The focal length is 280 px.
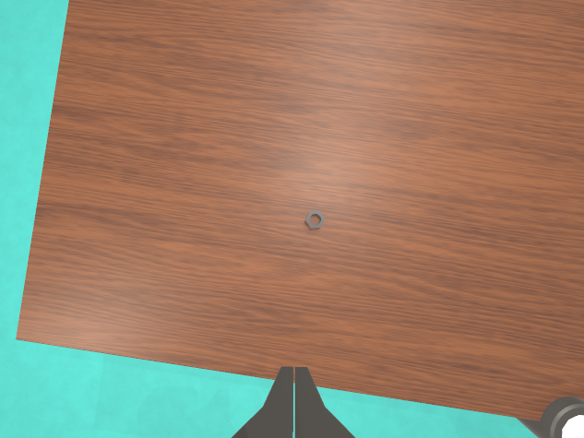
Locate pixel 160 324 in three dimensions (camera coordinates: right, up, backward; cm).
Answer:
(-20.3, -16.2, -43.7)

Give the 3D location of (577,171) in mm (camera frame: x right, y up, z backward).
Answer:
(434, 72, -430)

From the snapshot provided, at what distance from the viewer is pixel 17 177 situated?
1214 millimetres

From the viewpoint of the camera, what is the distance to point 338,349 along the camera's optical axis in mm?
433

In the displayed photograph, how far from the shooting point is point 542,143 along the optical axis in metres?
0.431

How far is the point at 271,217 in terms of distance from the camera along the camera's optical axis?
0.436 m

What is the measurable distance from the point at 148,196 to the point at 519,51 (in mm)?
614

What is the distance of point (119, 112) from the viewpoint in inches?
17.39

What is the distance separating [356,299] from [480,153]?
292 millimetres

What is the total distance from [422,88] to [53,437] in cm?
182.1

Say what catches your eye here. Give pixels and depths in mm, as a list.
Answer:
- nut (321,219): 422 mm

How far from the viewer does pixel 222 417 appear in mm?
1190

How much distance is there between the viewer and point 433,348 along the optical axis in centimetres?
43.1

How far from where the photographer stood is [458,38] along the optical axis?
17.12 inches

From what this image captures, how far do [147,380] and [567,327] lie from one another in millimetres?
1383
